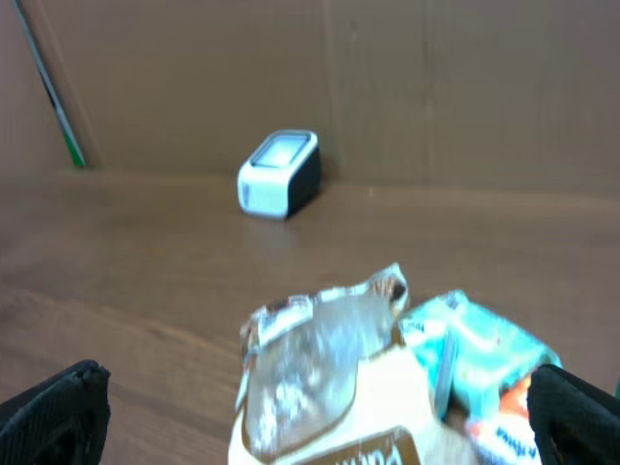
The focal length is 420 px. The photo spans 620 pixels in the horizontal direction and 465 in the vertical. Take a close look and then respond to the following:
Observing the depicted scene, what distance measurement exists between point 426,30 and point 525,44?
0.12m

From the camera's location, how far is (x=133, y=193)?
0.79m

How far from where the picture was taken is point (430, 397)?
0.22 m

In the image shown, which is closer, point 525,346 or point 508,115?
point 525,346

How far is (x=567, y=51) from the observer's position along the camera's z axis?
0.47m

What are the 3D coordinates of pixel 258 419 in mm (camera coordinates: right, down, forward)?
(-32, 117, 264)

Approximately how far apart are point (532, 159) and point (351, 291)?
37.7cm

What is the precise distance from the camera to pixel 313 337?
290mm

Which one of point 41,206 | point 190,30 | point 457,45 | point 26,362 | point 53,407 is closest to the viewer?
point 53,407

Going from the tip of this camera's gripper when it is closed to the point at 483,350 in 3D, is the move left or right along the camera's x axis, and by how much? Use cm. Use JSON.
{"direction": "right", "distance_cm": 12.0}

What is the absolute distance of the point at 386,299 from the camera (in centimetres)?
29.5

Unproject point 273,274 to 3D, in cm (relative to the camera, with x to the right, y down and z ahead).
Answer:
(-4.0, 4.6, 46.6)

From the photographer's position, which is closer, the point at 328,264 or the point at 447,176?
the point at 328,264

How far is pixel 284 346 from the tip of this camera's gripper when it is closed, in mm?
208

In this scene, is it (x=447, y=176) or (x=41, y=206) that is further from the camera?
(x=41, y=206)

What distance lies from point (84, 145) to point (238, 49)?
0.55m

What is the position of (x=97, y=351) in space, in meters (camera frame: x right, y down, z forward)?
(-0.195, 0.110, 0.393)

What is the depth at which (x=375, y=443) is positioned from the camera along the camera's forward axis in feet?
0.70

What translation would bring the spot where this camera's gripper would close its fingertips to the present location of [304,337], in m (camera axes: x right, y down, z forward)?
(-0.008, 0.039, 0.199)

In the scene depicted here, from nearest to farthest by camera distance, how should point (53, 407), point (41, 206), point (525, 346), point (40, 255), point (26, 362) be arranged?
point (53, 407), point (525, 346), point (26, 362), point (40, 255), point (41, 206)

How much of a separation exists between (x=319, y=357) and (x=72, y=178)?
2.790ft

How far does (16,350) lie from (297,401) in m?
0.32

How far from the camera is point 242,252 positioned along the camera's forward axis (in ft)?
1.71

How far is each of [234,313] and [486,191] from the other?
0.38 m

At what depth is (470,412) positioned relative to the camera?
266mm

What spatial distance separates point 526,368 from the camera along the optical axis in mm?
263

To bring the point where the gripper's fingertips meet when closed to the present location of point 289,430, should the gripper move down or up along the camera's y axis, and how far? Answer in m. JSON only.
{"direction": "down", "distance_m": 0.083}
